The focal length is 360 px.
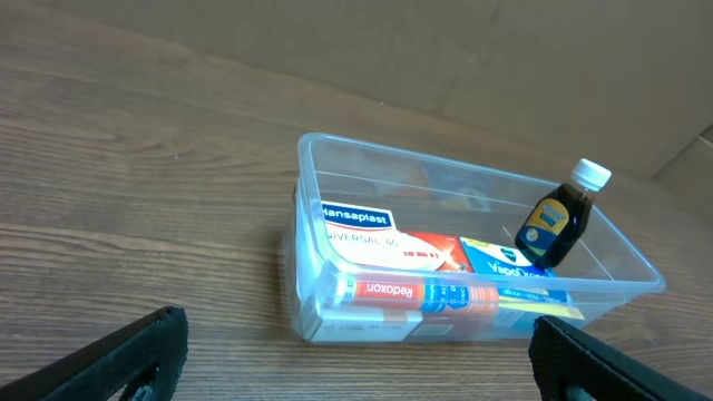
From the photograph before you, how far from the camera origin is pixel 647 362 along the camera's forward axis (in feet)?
1.243

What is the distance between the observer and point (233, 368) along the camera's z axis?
22.6cm

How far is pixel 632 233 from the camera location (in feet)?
2.035

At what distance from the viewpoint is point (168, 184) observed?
1.039 ft

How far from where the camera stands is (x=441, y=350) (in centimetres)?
29.5

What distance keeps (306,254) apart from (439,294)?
0.097 m

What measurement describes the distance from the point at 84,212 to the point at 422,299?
25.5cm

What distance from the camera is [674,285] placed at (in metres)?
0.533

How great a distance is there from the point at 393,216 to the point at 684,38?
0.714 meters

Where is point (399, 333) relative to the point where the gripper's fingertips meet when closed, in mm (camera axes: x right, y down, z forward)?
(31, 62, 168)

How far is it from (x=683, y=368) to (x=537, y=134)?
1.610ft

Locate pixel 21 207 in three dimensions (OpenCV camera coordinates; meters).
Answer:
(-0.236, 0.004, 0.251)

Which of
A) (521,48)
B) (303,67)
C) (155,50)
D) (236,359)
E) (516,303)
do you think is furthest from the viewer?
(521,48)

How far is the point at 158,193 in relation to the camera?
0.305 meters

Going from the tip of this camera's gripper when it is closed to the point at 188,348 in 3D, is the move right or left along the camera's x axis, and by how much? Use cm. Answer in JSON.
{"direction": "left", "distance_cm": 10.5}

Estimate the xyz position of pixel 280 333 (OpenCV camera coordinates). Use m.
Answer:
(-0.055, 0.093, 0.254)

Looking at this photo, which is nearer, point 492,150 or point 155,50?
point 155,50

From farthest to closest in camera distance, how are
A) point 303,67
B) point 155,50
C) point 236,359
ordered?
point 303,67, point 155,50, point 236,359

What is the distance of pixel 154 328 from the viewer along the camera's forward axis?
0.265 ft

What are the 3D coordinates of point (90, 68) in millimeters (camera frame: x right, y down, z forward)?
(-299, -149, 401)

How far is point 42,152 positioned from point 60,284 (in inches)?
5.34

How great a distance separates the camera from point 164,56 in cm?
48.0

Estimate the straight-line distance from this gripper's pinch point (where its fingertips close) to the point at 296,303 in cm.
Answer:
14.9

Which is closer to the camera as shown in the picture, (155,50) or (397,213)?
(397,213)

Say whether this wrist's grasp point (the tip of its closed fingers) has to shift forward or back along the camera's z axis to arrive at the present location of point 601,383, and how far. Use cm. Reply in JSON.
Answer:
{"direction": "back", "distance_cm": 2.6}

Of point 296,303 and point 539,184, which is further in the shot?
point 539,184

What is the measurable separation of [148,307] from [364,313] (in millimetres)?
140
